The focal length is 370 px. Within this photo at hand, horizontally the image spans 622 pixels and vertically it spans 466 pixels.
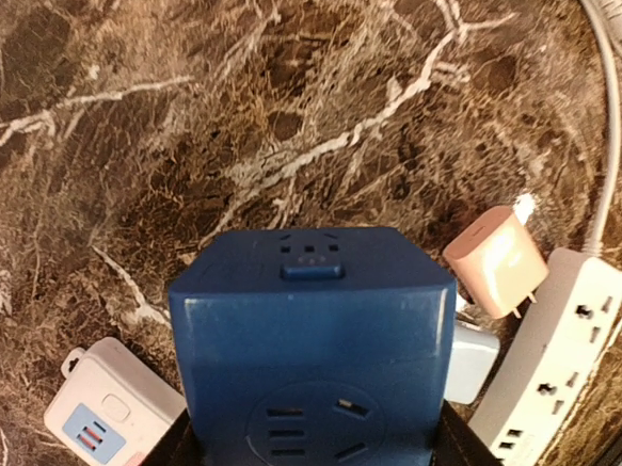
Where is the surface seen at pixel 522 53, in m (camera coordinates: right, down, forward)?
(0.127, -0.108, 0.177)

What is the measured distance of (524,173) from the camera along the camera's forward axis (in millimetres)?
185

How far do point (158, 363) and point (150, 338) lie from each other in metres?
0.016

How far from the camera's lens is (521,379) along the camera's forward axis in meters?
0.175

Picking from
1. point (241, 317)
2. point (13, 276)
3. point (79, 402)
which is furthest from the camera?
point (13, 276)

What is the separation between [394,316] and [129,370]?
16.4cm

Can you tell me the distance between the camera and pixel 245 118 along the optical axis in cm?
17.7

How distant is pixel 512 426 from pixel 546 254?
0.105 metres

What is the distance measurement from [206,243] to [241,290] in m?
0.123

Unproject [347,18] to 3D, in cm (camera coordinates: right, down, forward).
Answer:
(1.9, -11.5, 17.3)

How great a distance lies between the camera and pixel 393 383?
0.233ft

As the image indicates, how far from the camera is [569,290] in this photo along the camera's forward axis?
165 millimetres

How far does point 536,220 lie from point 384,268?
16.1 cm

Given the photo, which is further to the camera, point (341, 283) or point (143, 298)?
point (143, 298)

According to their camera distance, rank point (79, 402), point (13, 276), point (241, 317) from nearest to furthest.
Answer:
point (241, 317) < point (79, 402) < point (13, 276)

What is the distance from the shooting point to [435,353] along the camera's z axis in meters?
0.070

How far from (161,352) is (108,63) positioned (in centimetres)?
16.7

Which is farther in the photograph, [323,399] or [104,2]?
[104,2]

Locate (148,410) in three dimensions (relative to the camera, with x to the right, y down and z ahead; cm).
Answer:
(-8.4, 9.2, 16.2)

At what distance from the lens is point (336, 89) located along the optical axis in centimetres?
17.7

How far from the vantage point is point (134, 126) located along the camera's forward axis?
0.574ft

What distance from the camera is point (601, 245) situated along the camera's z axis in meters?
0.178

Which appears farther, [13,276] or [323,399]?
[13,276]
